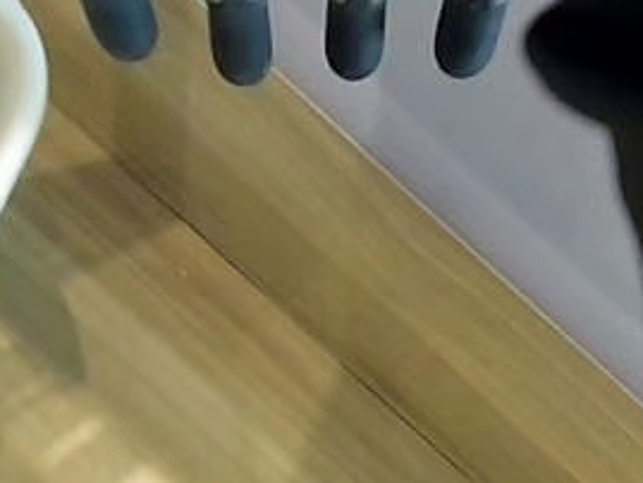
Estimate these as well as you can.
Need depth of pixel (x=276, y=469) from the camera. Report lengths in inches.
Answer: Its depth is about 13.2 inches.
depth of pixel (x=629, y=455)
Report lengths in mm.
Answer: Pixel (x=629, y=455) sits about 412 millimetres away.
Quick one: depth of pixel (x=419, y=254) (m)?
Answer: The camera is 0.403 metres from pixel (x=419, y=254).
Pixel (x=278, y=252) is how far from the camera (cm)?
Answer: Somewhere near 41.6 centimetres.
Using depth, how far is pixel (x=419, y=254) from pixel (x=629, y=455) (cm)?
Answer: That's roughly 16.2 centimetres.
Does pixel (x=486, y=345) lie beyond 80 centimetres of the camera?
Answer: No
